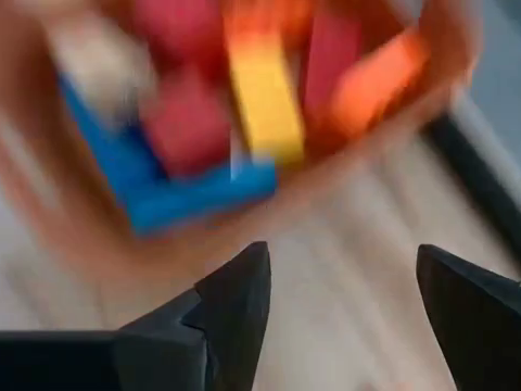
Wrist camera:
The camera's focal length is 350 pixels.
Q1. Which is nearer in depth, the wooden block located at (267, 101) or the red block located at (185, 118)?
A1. the red block

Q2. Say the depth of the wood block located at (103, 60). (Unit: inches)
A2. About 6.4 in from the camera.

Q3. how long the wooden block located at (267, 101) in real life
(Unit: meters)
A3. My estimate is 0.072 m.

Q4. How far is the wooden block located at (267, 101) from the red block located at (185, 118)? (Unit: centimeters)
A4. About 4.4 cm apart.

